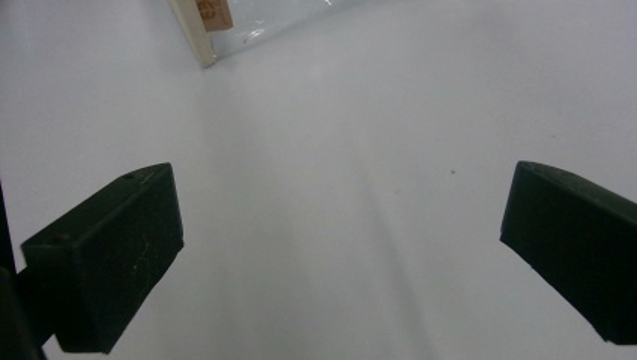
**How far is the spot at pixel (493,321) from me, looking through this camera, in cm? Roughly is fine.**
Roughly 18 centimetres.

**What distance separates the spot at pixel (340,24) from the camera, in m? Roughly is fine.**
0.23 metres.

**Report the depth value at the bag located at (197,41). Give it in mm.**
The depth is 207 millimetres.

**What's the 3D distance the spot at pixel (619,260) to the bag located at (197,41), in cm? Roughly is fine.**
22 centimetres or so.

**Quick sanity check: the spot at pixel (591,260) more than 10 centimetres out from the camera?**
No.

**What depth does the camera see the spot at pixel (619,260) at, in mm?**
Roughly 61 millimetres.

